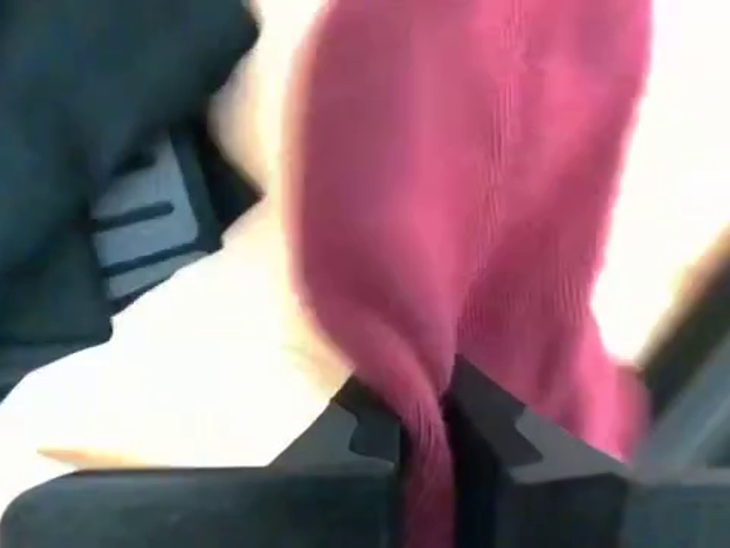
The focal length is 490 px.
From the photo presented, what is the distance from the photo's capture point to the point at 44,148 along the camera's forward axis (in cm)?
6.7

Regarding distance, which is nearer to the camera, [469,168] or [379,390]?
[379,390]

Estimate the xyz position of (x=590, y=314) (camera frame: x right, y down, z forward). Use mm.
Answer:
(59, 10, 127)

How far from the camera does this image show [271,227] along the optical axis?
104 mm

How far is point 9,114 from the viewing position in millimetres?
65

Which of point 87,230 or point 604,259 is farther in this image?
point 604,259

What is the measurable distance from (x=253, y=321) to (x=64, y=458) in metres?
0.06

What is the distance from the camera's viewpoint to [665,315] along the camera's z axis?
0.14m

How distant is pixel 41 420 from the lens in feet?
0.36

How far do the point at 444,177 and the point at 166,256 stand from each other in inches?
2.23

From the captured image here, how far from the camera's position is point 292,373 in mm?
117

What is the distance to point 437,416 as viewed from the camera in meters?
0.08

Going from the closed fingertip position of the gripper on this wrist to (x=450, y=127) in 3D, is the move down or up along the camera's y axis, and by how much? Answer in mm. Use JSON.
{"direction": "up", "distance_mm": 49}

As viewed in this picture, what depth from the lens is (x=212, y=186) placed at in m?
0.10

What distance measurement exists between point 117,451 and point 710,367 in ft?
0.52

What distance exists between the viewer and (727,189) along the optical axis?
4.93 inches

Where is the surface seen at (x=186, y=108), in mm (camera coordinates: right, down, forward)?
(-29, -27, 80)

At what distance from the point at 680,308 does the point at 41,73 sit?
0.15 meters

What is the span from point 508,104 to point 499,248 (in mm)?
32

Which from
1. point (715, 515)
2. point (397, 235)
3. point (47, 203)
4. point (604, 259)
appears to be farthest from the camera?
point (604, 259)

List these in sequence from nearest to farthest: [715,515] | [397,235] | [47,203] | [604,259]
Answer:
[715,515] < [47,203] < [397,235] < [604,259]

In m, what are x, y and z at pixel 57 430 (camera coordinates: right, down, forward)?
(-0.070, 0.035, 0.110)

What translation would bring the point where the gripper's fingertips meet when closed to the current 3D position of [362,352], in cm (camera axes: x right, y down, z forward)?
(-1.2, -0.5, -1.9)

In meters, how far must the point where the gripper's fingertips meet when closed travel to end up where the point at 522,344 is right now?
0.03

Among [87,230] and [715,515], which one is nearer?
[715,515]

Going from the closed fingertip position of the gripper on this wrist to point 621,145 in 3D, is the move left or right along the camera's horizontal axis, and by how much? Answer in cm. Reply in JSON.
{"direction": "right", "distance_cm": 4.9}

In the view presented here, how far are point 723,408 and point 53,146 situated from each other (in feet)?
0.57
